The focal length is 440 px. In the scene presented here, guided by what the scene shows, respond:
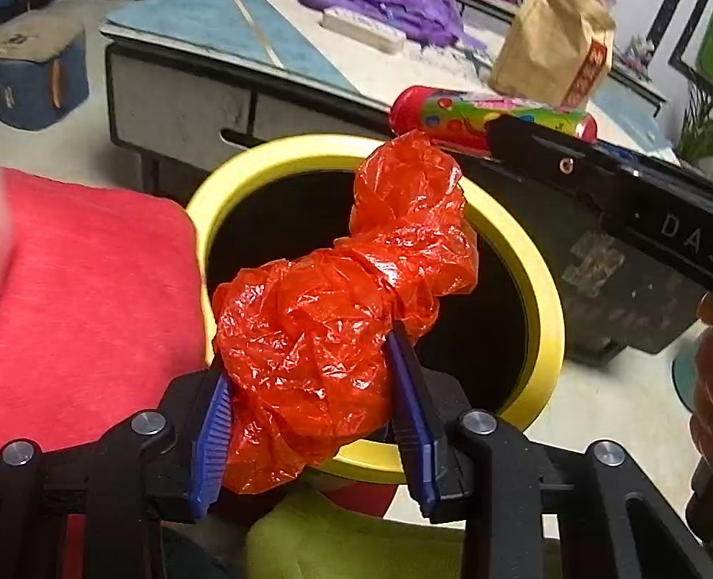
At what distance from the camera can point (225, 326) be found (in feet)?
0.334

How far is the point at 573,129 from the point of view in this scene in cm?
14.5

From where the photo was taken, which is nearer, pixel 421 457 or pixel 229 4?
pixel 421 457

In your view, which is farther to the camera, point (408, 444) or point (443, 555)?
point (443, 555)

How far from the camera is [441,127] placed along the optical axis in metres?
0.185

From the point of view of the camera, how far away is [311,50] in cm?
65.2

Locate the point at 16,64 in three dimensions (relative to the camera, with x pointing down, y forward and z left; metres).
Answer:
(-0.548, 0.762, 0.853)

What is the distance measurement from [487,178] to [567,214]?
151mm

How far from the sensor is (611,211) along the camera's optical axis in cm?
10.4

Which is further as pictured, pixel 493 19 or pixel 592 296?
pixel 493 19

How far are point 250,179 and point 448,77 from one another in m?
0.569

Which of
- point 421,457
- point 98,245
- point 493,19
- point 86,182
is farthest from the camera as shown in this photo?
point 493,19

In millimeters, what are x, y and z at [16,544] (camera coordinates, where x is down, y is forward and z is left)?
(42, 44, 49)

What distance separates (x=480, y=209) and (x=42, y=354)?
1.080 feet

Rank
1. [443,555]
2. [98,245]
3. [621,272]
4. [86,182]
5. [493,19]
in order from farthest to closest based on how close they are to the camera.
[493,19] > [86,182] > [621,272] > [443,555] > [98,245]

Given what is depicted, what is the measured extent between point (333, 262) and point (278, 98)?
23.16 inches

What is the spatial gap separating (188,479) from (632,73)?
2049mm

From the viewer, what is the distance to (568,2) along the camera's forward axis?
56.6cm

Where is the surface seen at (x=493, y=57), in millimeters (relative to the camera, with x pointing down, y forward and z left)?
(-498, 849, -315)

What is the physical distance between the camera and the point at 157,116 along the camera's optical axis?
0.700 meters

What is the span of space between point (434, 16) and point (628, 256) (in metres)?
0.630

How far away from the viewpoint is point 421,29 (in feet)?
2.591

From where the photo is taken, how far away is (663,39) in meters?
1.491
